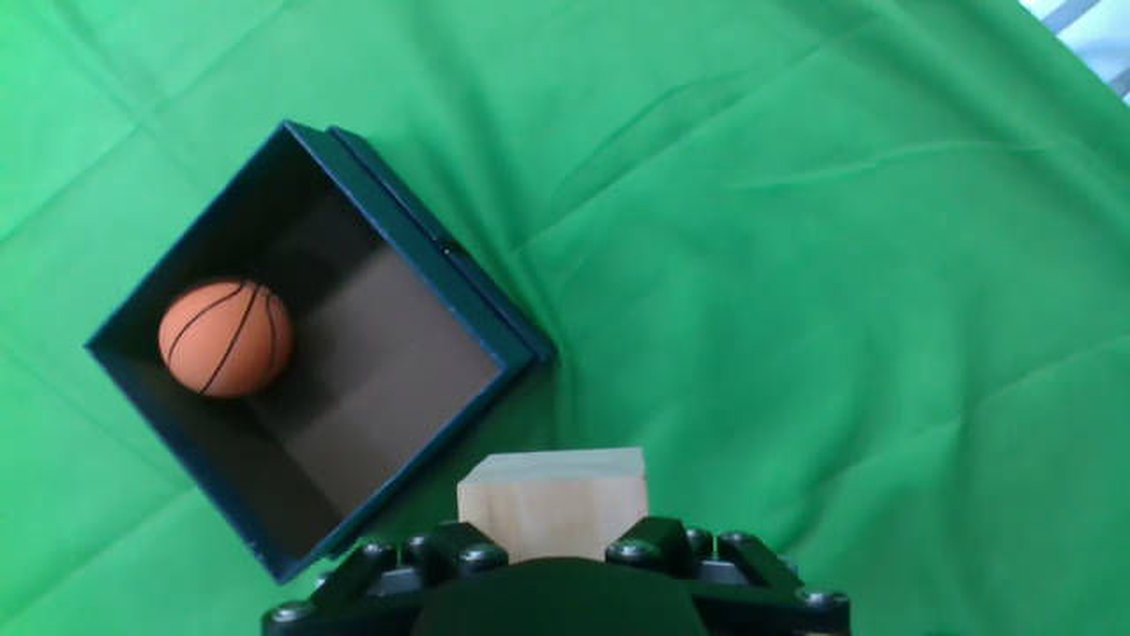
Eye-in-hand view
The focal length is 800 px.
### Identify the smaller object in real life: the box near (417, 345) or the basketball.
basketball

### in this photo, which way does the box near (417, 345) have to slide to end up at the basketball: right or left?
left

